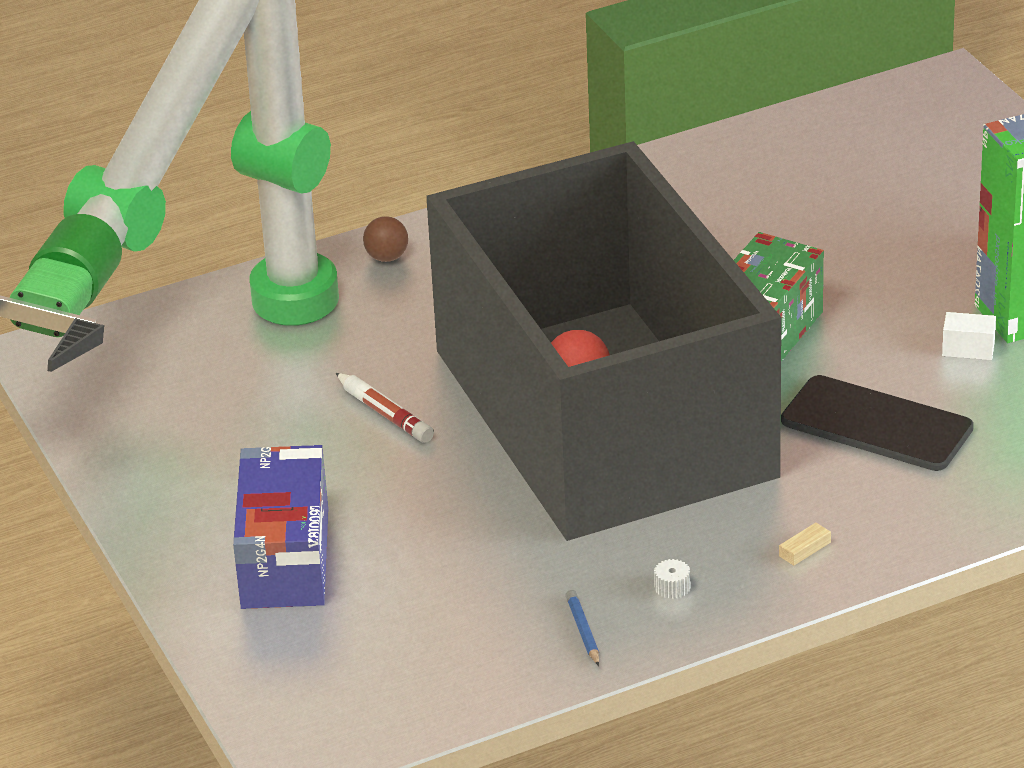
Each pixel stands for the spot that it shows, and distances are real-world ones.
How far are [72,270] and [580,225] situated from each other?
0.471 metres

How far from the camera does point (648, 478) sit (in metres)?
2.854

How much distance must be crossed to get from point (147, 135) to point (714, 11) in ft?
5.047

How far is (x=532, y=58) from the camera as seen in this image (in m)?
4.820

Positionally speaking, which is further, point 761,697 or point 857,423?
point 761,697

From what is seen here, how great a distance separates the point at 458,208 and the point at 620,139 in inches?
56.46

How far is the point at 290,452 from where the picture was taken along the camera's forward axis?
2.856 metres

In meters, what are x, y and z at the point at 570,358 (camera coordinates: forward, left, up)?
(2.970, -0.051, 0.022)

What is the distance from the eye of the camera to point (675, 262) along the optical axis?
2.979m

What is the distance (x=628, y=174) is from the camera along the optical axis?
303.3cm

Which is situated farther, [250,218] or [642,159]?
[250,218]

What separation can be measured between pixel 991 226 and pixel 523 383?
473mm

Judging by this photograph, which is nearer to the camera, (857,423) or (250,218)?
(857,423)

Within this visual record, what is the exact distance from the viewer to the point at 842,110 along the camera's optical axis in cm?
337.9

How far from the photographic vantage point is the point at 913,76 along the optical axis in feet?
11.234

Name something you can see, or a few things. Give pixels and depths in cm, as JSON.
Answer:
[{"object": "box", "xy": [281, 527], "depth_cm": 277.6}, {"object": "pencil", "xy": [583, 625], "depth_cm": 275.6}]

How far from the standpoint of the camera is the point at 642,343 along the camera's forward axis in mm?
3073

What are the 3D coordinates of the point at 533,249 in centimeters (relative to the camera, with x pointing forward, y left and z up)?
(304.3, -1.9, 12.1)
